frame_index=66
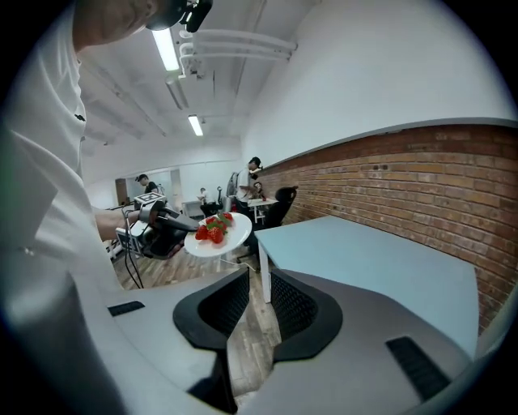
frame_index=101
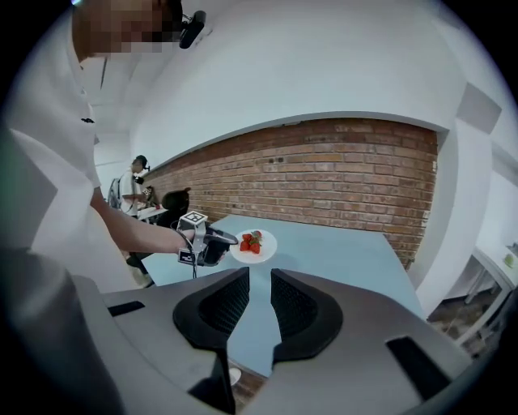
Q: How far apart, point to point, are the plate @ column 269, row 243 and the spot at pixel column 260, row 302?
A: 0.20m.
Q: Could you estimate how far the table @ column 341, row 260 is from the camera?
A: 0.45m.
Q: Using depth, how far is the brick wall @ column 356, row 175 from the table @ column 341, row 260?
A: 0.49m.
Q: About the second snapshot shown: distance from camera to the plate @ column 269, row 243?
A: 0.41m.
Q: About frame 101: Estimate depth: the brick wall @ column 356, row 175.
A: 0.60m.
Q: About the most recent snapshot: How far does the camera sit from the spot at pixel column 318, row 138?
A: 0.64m.
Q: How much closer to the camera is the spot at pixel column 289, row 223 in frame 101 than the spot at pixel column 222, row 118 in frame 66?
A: 2.12m.
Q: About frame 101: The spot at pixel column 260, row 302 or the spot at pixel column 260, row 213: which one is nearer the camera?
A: The spot at pixel column 260, row 302.
